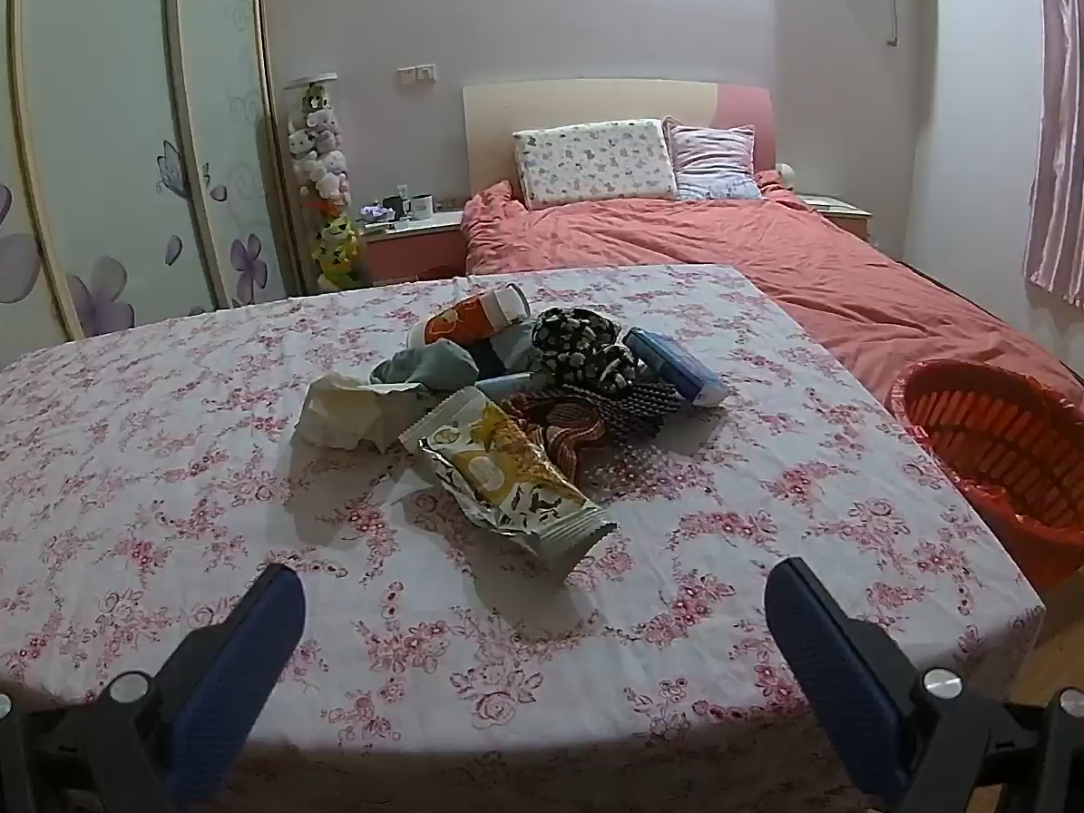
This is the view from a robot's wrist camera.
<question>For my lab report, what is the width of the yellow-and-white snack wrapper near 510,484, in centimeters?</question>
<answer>That'd be about 5.6 cm.</answer>
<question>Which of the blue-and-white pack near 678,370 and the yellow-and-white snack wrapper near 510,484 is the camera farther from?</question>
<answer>It would be the blue-and-white pack.</answer>
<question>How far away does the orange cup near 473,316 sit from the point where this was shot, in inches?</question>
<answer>Close to 16.6 in.</answer>
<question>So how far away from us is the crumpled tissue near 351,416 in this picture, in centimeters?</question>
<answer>I'd estimate 35.1 cm.</answer>
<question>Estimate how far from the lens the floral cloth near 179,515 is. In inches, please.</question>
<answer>I'd say 12.7 in.</answer>
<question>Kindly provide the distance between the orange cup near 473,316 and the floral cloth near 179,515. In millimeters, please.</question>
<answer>approx 265 mm</answer>
